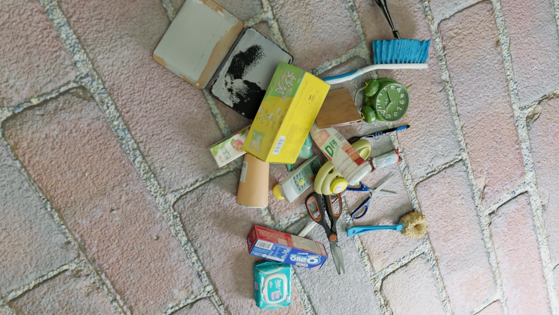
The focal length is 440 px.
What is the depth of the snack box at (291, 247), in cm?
113.5
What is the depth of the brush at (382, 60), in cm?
109.3
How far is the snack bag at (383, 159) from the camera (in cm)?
119.5
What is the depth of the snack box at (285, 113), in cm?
98.9
